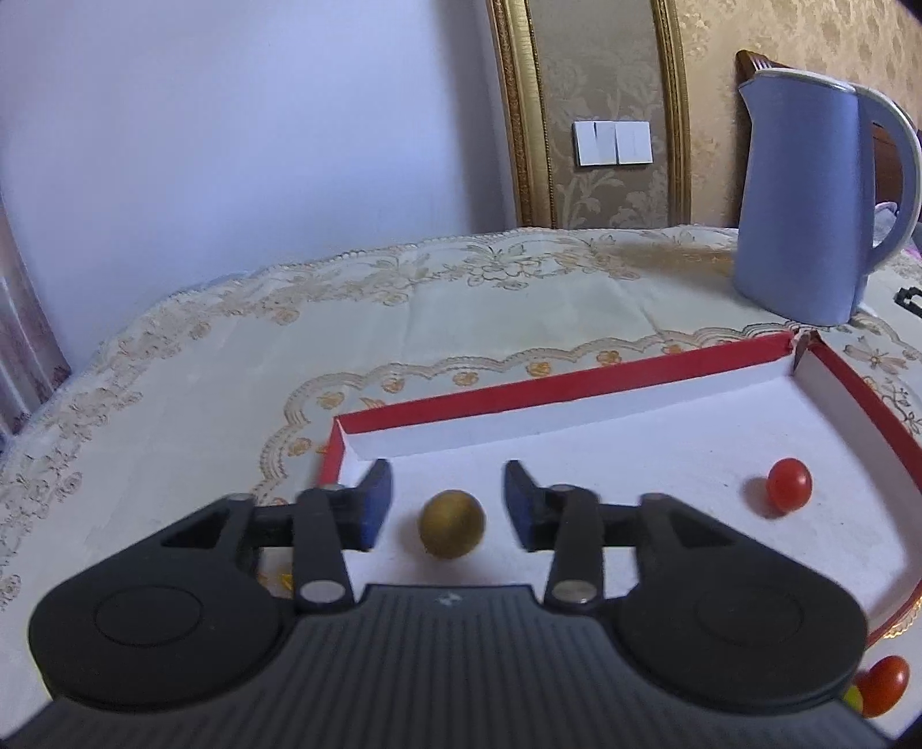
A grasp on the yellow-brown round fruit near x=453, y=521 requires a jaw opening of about 3.1 cm.
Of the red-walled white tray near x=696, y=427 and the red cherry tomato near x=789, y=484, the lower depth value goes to the red cherry tomato.
